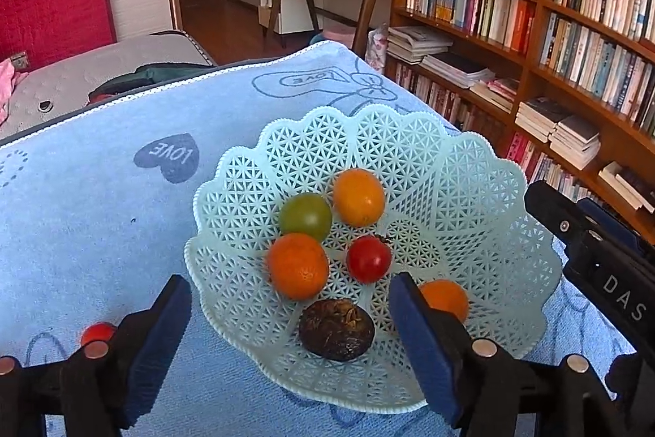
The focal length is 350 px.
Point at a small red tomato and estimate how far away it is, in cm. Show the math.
Position in the image: (367, 255)
Opposite edges: (352, 275), (384, 242)
Size in pixels = √((384 - 352)² + (275 - 242)²) = 46 px
Real size ≈ 2.7 cm
Distance = focal length × real size / size in pixels = 350 × 2.7 / 46 = 20.5 cm
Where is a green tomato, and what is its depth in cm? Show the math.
Position in the image: (304, 214)
Opposite edges: (281, 209), (331, 220)
Size in pixels = √((331 - 281)² + (220 - 209)²) = 51 px
Real size ≈ 3.3 cm
Distance = focal length × real size / size in pixels = 350 × 3.3 / 51 = 22.6 cm
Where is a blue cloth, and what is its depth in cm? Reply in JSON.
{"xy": [34, 242], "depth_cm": 23.1}
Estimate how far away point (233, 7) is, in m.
4.09
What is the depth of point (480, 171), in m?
0.23
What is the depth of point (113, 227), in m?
0.25
